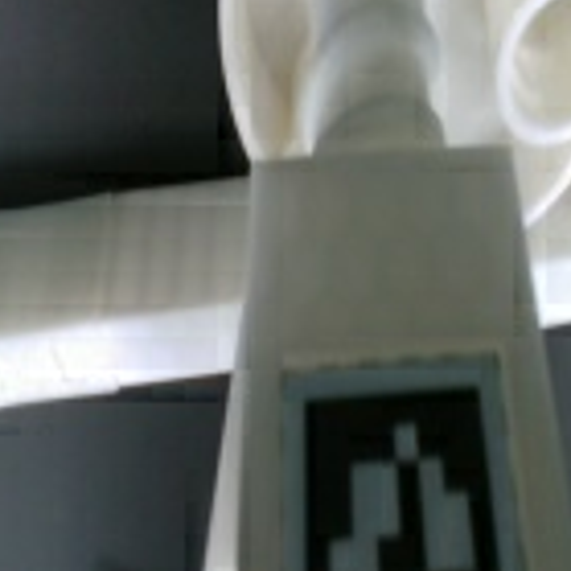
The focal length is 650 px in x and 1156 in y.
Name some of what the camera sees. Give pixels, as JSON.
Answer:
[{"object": "held leg", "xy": [384, 297]}]

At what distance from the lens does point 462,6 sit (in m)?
0.173

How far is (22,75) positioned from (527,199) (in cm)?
14.9

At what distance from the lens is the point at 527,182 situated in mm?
181

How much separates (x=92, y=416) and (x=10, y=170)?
0.084m

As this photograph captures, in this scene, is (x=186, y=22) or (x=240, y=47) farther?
(x=186, y=22)

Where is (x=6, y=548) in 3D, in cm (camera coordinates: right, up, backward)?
(-13.7, -7.3, -33.9)

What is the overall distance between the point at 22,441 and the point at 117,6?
0.483ft

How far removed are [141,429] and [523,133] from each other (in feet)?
0.603

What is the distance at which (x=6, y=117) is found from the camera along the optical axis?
209 mm

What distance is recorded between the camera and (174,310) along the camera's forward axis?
0.203 meters

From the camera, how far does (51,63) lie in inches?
7.85

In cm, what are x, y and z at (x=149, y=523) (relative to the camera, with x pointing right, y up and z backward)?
(-6.6, -6.6, -32.7)

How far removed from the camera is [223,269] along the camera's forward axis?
20.5 centimetres

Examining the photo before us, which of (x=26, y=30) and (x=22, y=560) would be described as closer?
(x=26, y=30)

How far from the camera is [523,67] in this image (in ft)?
0.556

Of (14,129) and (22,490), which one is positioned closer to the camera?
(14,129)

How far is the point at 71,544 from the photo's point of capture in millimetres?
337
